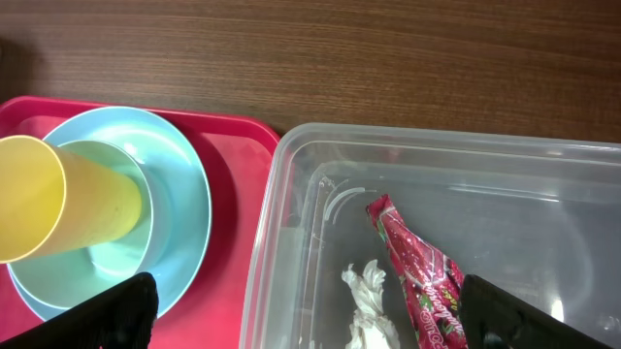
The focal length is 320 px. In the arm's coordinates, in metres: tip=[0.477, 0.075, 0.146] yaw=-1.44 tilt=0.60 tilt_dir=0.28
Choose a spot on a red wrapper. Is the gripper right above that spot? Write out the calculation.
Red wrapper: pixel (430, 274)
Going straight down, the gripper lands at: (328, 250)
Offset right in the image ≈ 0.070 m
Offset up in the image ≈ -0.014 m
Image right, in the arm's axes = (cos(yaw), sin(yaw)) = (cos(-1.44), sin(-1.44)) = (0.130, -0.991)
Image up, in the arm's axes = (-sin(yaw), cos(yaw)) = (0.991, 0.130)
Move = offset right · image right + offset up · image up = 0.070 · (0.130, -0.991) + (-0.014) · (0.991, 0.130) = (-0.005, -0.071) m
Target = tip + move = (0.477, 0.075) + (-0.005, -0.071) = (0.472, 0.004) m
Length of the move = √((-0.005)² + (-0.071)²) = 0.071 m
Lined up (within 0.02 m)? 0.071 ≥ 0.02, so no
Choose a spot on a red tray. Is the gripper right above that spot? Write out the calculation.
Red tray: pixel (234, 141)
Going straight down, the gripper lands at: (328, 250)
Offset right in the image ≈ -0.078 m
Offset up in the image ≈ 0.089 m
Image right, in the arm's axes = (cos(yaw), sin(yaw)) = (cos(-1.44), sin(-1.44)) = (0.130, -0.991)
Image up, in the arm's axes = (-sin(yaw), cos(yaw)) = (0.991, 0.130)
Move = offset right · image right + offset up · image up = -0.078 · (0.130, -0.991) + 0.089 · (0.991, 0.130) = (0.078, 0.089) m
Target = tip + move = (0.477, 0.075) + (0.078, 0.089) = (0.555, 0.164) m
Length of the move = √(0.078² + 0.089²) = 0.118 m
Lined up (within 0.02 m)? 0.118 ≥ 0.02, so no
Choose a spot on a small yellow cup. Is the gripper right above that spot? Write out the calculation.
Small yellow cup: pixel (70, 202)
Going straight down, the gripper lands at: (328, 250)
Offset right in the image ≈ -0.145 m
Offset up in the image ≈ 0.031 m
Image right, in the arm's axes = (cos(yaw), sin(yaw)) = (cos(-1.44), sin(-1.44)) = (0.130, -0.991)
Image up, in the arm's axes = (-sin(yaw), cos(yaw)) = (0.991, 0.130)
Move = offset right · image right + offset up · image up = -0.145 · (0.130, -0.991) + 0.031 · (0.991, 0.130) = (0.012, 0.148) m
Target = tip + move = (0.477, 0.075) + (0.012, 0.148) = (0.489, 0.223) m
Length of the move = √(0.012² + 0.148²) = 0.148 m
Lined up (within 0.02 m)? 0.148 ≥ 0.02, so no
